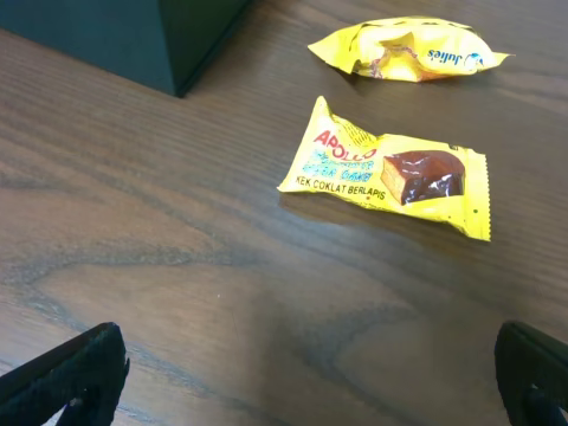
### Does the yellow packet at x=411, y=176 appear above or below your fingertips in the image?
above

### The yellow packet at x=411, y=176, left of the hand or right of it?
right

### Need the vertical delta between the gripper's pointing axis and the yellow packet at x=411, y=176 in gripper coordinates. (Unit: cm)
0.6 up

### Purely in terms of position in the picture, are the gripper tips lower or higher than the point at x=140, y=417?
higher

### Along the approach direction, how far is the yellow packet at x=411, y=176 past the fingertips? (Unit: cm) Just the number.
11.3

